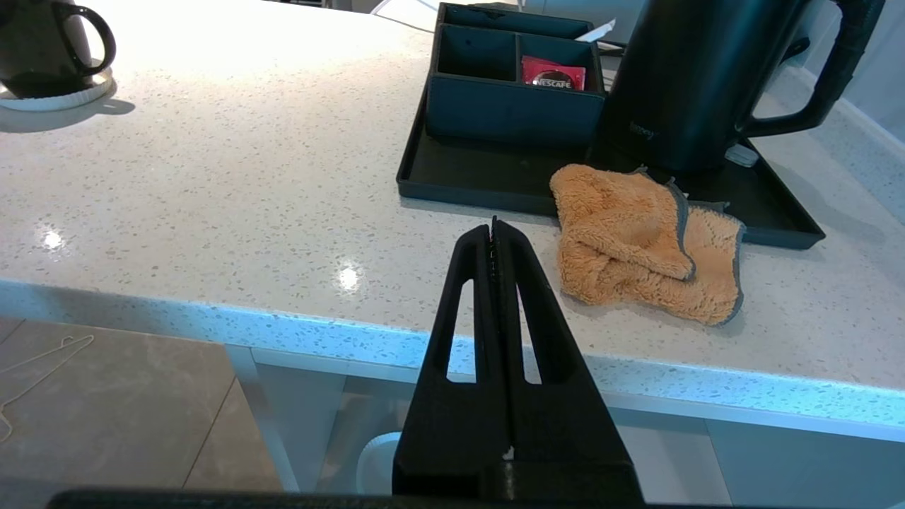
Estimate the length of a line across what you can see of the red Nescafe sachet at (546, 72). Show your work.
True span ≈ 6.1 cm
Edges: (523, 69), (584, 79)
Span in the image = √((584 − 523)² + (79 − 69)²) = 62 px
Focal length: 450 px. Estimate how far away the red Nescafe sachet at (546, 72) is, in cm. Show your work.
Depth = focal length × true span ÷ span in the image = 450 × 6.1 ÷ 62 = 44.3 cm
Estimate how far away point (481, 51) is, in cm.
45.5
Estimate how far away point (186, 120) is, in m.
0.41
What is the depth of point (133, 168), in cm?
35.0
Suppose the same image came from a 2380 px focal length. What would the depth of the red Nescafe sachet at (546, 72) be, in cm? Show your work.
Depth = focal length × true span ÷ span in the image = 2380 × 6.1 ÷ 62 = 234.2 cm
